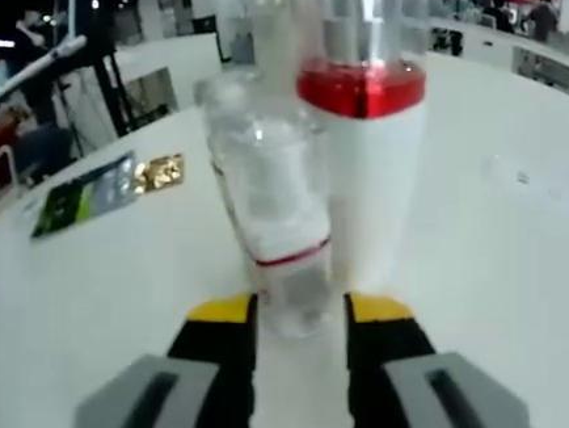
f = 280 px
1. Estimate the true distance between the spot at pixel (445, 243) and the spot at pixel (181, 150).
about 12.1 inches
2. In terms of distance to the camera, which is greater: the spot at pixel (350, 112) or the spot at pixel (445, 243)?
the spot at pixel (445, 243)
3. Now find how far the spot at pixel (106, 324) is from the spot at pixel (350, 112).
about 8.0 inches
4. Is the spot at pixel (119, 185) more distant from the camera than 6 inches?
yes
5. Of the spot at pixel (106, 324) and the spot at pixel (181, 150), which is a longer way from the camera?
the spot at pixel (181, 150)
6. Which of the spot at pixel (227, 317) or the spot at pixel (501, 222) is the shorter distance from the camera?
the spot at pixel (227, 317)
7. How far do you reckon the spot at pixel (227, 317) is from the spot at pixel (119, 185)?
about 10.3 inches
